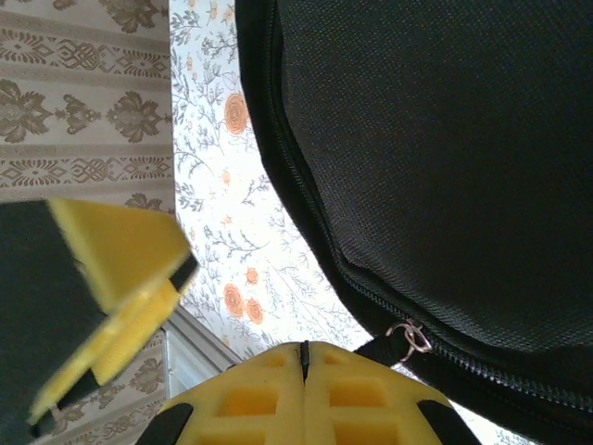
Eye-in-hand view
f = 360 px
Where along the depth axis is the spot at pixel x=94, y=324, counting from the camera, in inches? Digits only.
3.6

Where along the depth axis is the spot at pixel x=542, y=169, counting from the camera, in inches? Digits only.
4.5

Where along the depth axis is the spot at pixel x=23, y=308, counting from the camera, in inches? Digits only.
3.4

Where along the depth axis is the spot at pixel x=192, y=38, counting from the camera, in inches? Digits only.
15.4

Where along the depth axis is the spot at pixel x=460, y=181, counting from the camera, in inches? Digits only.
5.0

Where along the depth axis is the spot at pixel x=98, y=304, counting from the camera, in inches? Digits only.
3.6

